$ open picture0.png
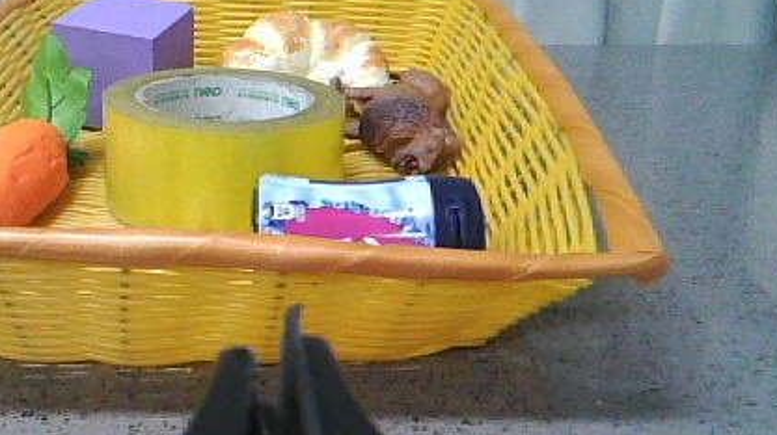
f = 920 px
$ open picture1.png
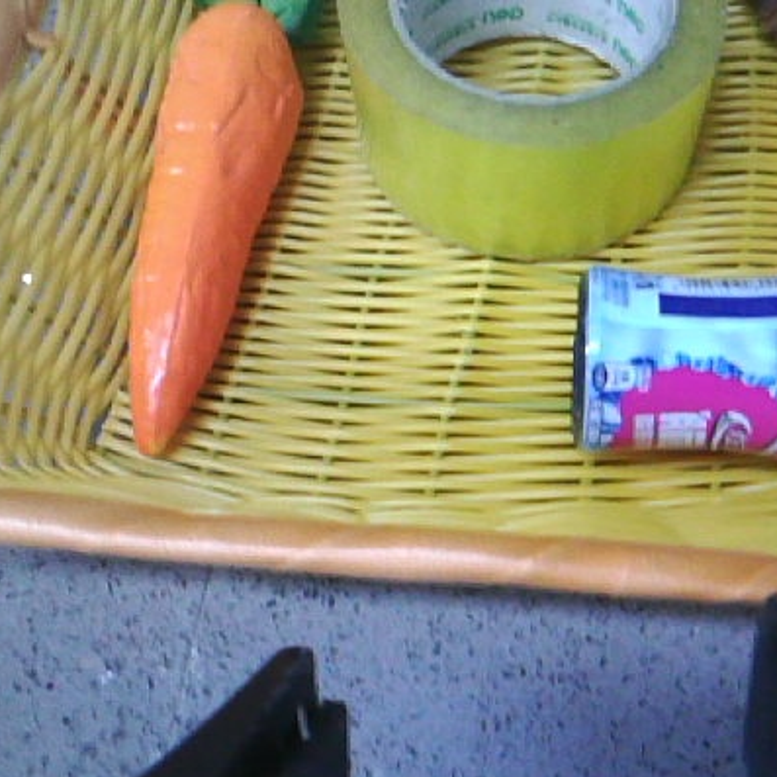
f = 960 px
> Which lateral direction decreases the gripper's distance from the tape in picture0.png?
left
